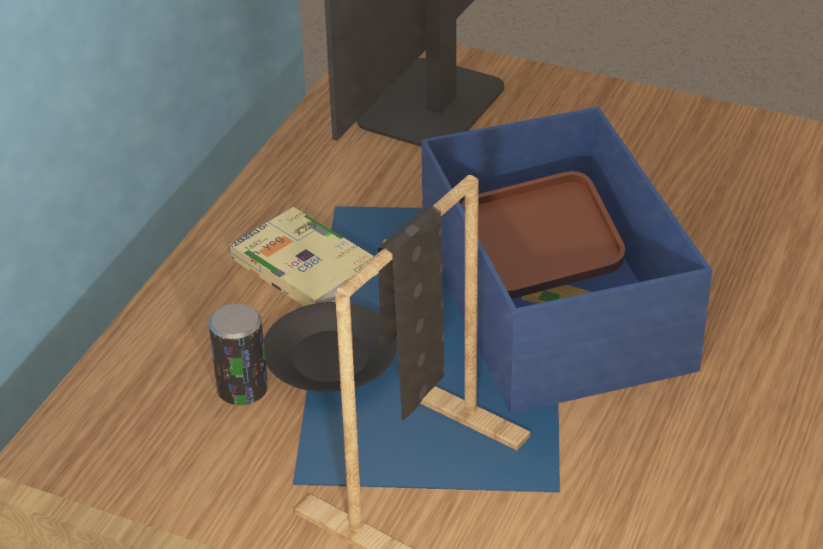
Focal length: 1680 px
| the book near (299,256) observed depth | 8 ft |
| Euclidean the can near (238,353)–the book near (299,256) | 1 ft |
| depth reading for the tray near (548,233) | 7 ft |
| depth to the monitor near (383,55) | 8 ft |
